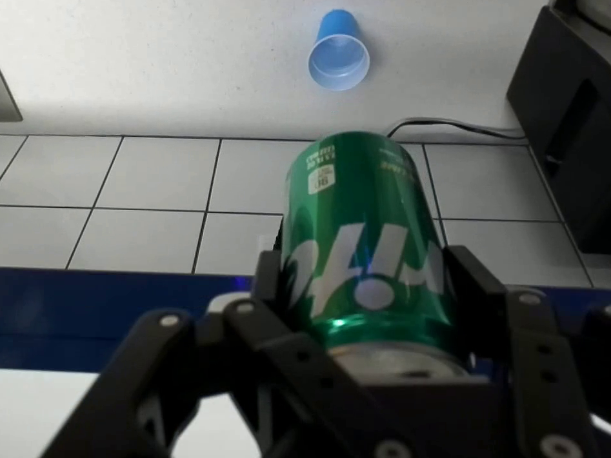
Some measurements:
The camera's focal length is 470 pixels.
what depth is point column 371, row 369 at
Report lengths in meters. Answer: 0.116 m
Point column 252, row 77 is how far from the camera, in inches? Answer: 33.0 in
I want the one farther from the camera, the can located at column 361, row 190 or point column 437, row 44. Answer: point column 437, row 44
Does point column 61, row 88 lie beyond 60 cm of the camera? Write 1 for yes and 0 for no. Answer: 1
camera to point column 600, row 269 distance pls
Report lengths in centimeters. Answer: 76.3 cm
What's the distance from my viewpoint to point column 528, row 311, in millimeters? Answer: 125 mm
